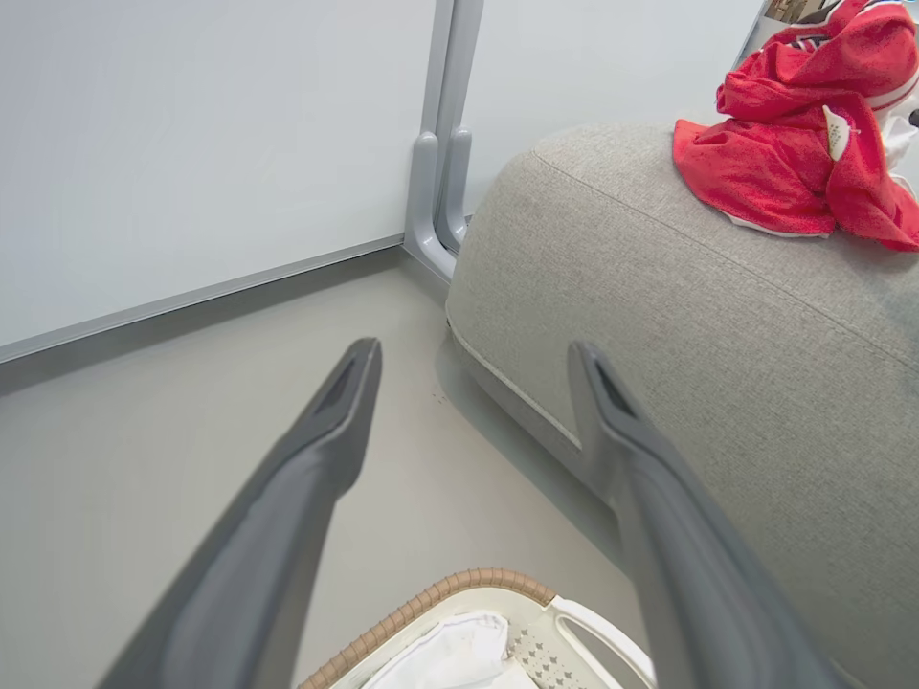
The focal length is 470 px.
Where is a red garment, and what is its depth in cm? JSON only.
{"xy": [759, 168], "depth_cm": 31.0}
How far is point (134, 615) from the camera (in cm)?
33.9
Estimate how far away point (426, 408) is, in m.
0.553
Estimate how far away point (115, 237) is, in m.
0.436
